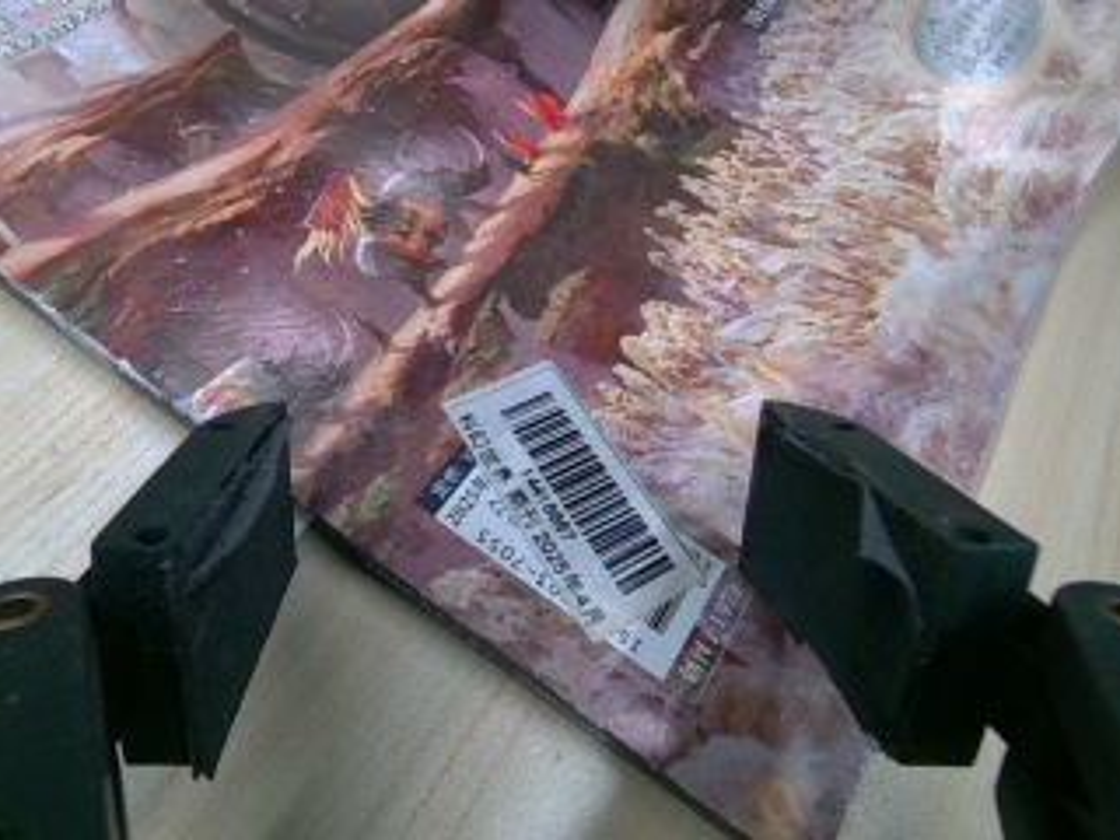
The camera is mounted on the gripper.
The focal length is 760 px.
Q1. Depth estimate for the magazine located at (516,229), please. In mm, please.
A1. Depth: 135 mm.

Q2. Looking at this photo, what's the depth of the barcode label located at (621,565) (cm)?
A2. About 11 cm.

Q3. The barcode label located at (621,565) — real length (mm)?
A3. My estimate is 41 mm.

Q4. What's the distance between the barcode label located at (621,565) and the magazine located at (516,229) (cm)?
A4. Straight line: 6 cm.

